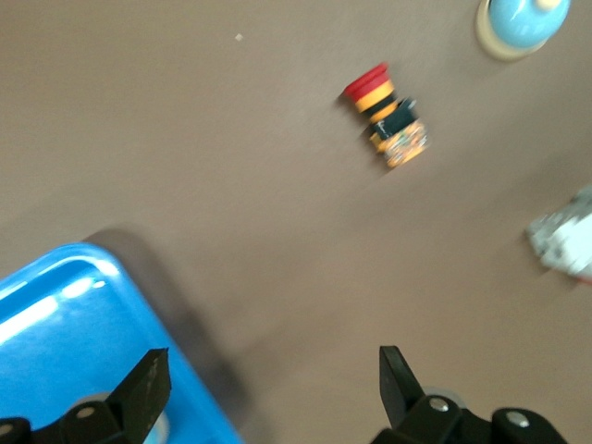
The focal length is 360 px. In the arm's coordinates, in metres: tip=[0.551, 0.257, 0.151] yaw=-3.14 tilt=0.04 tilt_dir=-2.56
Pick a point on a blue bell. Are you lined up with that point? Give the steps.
Blue bell: at (514, 28)
Going straight down, the gripper lands at: (278, 273)
Gap right in the image ≈ 0.191 m
Gap up in the image ≈ 0.202 m
Image right, in the arm's axes = (cos(yaw), sin(yaw)) = (cos(-3.14), sin(-3.14)) = (-1.000, -0.002)
Image up, in the arm's axes = (-sin(yaw), cos(yaw)) = (0.002, -1.000)
Move = gap right * image right + gap up * image up = 0.191 * (-1.000, -0.002) + 0.202 * (0.002, -1.000) = (-0.191, -0.202) m
Target = tip + move = (0.551, 0.257) + (-0.191, -0.202) = (0.360, 0.055) m
Distance to move = sqrt((-0.191)^2 + (-0.202)^2) = 0.278 m
Lined up (within 0.02 m)? 0.278 >= 0.02, so no
